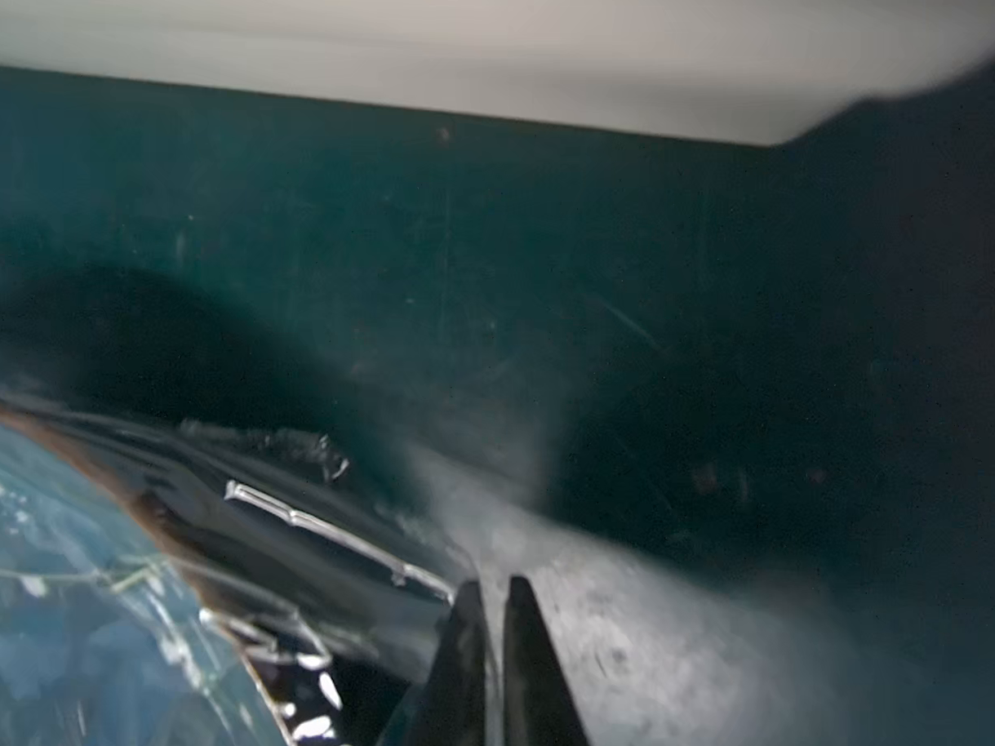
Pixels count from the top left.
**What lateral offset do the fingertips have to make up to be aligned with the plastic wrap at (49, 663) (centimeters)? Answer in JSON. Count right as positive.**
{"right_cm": -9.1}

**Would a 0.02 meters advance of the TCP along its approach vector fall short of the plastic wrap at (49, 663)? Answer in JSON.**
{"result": false}

